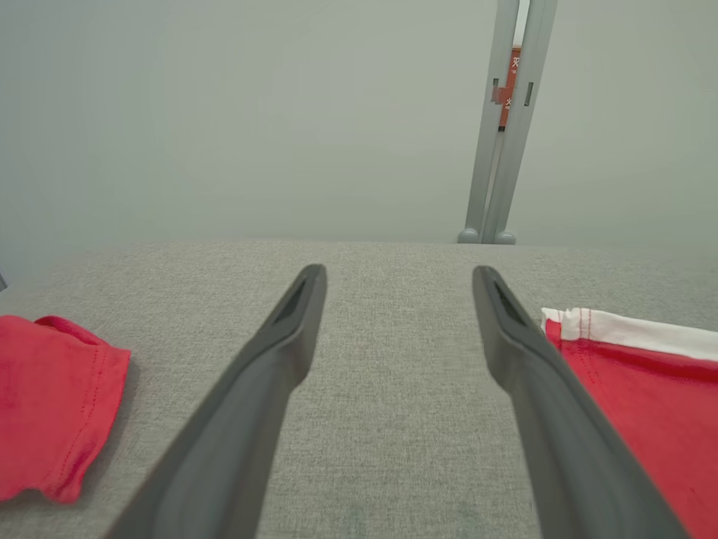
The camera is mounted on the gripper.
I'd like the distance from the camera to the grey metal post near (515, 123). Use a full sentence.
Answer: The grey metal post near (515, 123) appears at a camera distance of 564 millimetres.
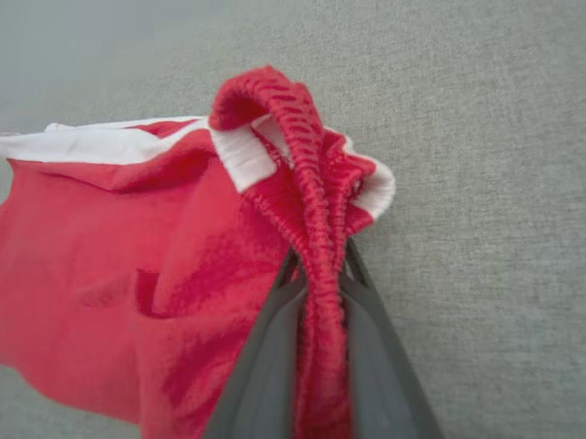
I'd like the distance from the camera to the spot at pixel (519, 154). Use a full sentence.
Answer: The spot at pixel (519, 154) appears at a camera distance of 109 millimetres.
